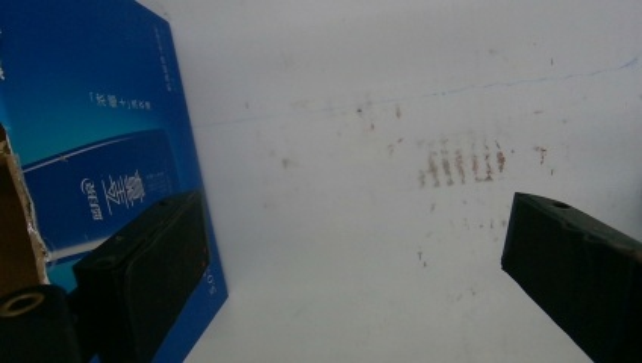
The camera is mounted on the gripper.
- Between the spot at x=188, y=49 and the spot at x=82, y=280, which is nearer the lens? Use a full sentence.
- Of the spot at x=82, y=280 and the spot at x=188, y=49, nearest the camera position is the spot at x=82, y=280.
- Who's closer to the camera, the spot at x=442, y=325 or the spot at x=173, y=74? Use a full sentence.
- Comparing how far the spot at x=442, y=325 and the spot at x=173, y=74 are from the camera, the nearer is the spot at x=173, y=74.
- How far is the spot at x=176, y=93 from where the picture was taken? [inches] Use a full sentence.
- From the viewpoint of this photo, the spot at x=176, y=93 is 10.4 inches away.
- What is the depth value of the spot at x=364, y=241? [inches] Use a full sentence.
- The range from the camera to the spot at x=364, y=241 is 11.6 inches.
- What is the distance between the spot at x=173, y=74 and the spot at x=442, y=325, measured point to point? [inches] Use a full sentence.
- The spot at x=442, y=325 lies at a distance from the spot at x=173, y=74 of about 12.7 inches.
- Camera distance of the spot at x=79, y=321? [inches] Use a full sentence.
- From the lens, the spot at x=79, y=321 is about 2.4 inches away.
